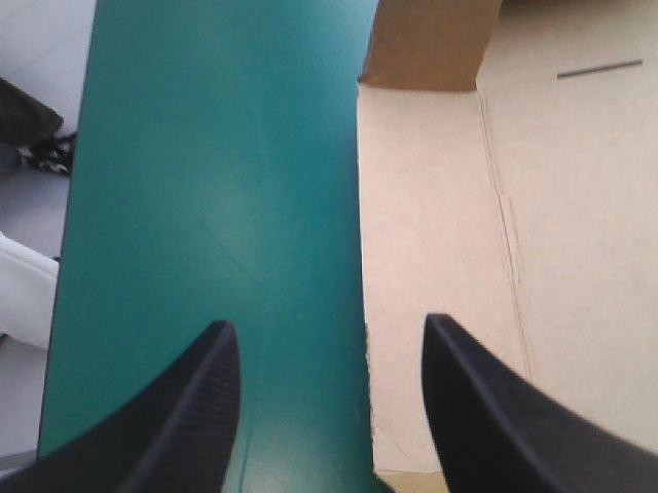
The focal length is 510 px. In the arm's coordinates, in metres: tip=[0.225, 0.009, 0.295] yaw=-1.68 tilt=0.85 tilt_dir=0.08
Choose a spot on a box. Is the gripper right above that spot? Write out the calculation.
Box: pixel (515, 204)
Where the gripper would land: (408, 429)
Gap right in the picture ~ 0.091 m
Gap up in the picture ~ 0.147 m
Picture right, in the arm's axes = (cos(yaw), sin(yaw)) = (cos(-1.68), sin(-1.68)) = (-0.109, -0.994)
Picture up, in the arm's axes = (-sin(yaw), cos(yaw)) = (0.994, -0.109)
Move = gap right * picture right + gap up * picture up = 0.091 * (-0.109, -0.994) + 0.147 * (0.994, -0.109) = (0.136, -0.106) m
Target = tip + move = (0.225, 0.009) + (0.136, -0.106) = (0.361, -0.097) m
Distance to move = sqrt(0.136**2 + (-0.106)**2) = 0.172 m
Lined up (within 0.02 m)? 0.172 >= 0.02, so no
